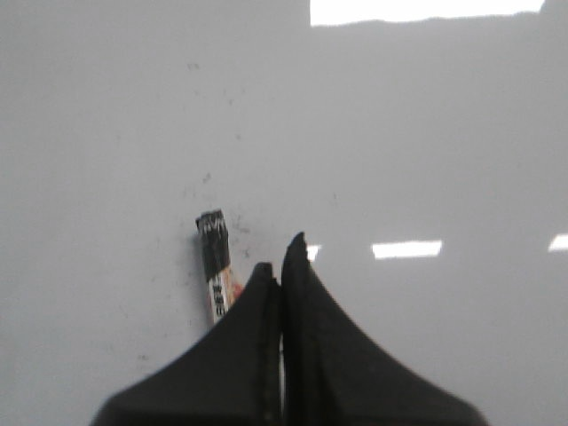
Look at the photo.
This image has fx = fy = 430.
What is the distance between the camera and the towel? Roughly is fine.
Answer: no towel in view
Estimate the camera's range to the marker. Roughly is fine.
Answer: about 0.31 meters
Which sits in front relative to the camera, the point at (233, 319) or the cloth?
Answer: not in view
